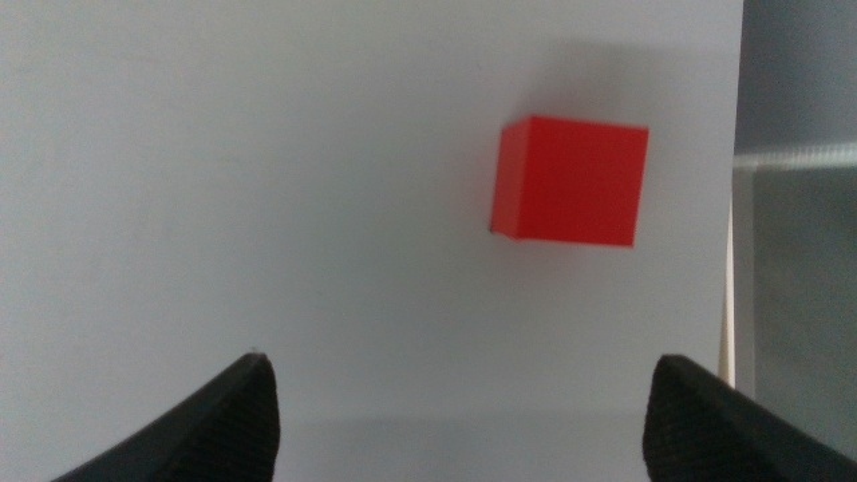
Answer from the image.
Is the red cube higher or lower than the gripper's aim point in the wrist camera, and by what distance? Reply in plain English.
Offset is 0.009 meters up.
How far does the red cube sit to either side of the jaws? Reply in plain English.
Around 0.048 meters right.
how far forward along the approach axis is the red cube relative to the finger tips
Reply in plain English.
Something like 0.133 meters.
